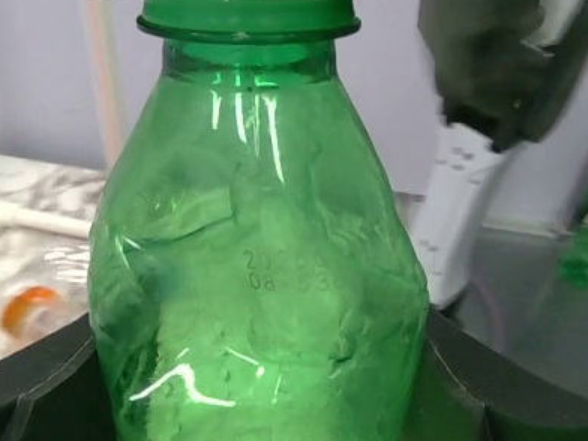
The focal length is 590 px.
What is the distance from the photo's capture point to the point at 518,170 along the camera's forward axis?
87.0cm

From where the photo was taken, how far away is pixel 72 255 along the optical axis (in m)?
0.789

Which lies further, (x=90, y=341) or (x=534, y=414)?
(x=90, y=341)

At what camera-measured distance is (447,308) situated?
0.606 metres

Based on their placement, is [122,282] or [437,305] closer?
[122,282]

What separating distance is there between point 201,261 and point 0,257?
0.790m

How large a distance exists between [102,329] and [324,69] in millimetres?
52

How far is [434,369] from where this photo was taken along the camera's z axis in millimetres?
89

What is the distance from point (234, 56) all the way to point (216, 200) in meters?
0.019

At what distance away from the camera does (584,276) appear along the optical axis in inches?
31.59

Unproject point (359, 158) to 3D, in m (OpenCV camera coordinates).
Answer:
(0.010, -0.009, 0.089)

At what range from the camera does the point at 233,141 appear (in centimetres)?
8.0

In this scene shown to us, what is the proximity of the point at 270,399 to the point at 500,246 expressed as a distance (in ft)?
2.820

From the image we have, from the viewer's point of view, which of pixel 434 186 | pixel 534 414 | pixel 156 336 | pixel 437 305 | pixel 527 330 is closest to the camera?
pixel 534 414

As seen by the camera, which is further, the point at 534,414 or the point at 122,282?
the point at 122,282

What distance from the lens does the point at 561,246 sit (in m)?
0.884

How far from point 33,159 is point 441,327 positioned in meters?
1.001

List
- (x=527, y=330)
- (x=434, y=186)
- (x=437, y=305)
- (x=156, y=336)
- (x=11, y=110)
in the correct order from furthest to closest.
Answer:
(x=11, y=110), (x=527, y=330), (x=437, y=305), (x=434, y=186), (x=156, y=336)

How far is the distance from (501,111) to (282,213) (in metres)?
0.403

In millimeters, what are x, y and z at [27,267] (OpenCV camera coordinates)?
(-348, 62, 767)

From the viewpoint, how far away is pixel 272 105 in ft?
0.261

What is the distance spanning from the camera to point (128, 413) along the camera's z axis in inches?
3.59

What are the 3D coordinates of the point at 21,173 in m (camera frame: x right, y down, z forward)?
(-0.420, -0.073, 0.903)
